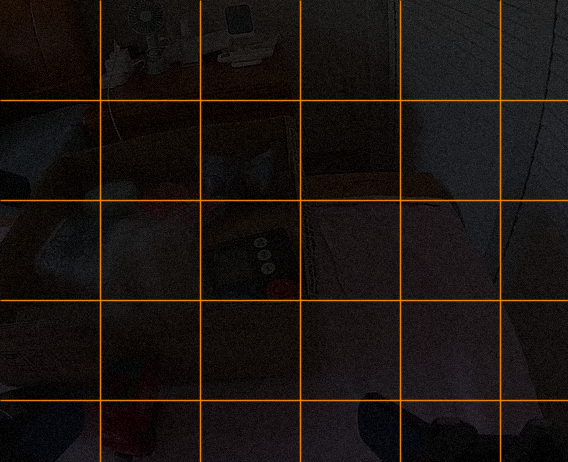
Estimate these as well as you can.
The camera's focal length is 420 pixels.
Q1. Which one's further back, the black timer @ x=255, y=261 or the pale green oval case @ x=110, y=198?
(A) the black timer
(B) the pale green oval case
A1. (B)

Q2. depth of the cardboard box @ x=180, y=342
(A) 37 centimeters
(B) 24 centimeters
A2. (B)

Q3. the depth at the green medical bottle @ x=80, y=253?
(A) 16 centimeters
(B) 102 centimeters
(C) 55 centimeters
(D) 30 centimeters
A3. (D)

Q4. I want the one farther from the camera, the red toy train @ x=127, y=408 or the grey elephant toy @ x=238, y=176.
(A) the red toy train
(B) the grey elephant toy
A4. (B)

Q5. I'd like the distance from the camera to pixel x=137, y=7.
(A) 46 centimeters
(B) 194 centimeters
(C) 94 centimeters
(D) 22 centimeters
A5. (C)

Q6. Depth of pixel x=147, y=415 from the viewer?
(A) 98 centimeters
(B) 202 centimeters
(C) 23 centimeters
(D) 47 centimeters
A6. (C)

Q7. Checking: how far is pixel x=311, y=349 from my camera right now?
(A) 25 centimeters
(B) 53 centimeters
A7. (A)

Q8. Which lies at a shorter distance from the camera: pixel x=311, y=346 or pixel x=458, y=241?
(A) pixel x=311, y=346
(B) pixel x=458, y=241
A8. (A)

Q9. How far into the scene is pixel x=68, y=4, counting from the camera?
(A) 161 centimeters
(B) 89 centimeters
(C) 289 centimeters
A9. (B)

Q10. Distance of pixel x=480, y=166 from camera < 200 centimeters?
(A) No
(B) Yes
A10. (B)

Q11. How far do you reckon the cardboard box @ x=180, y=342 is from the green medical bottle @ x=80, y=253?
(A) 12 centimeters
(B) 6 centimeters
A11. (A)

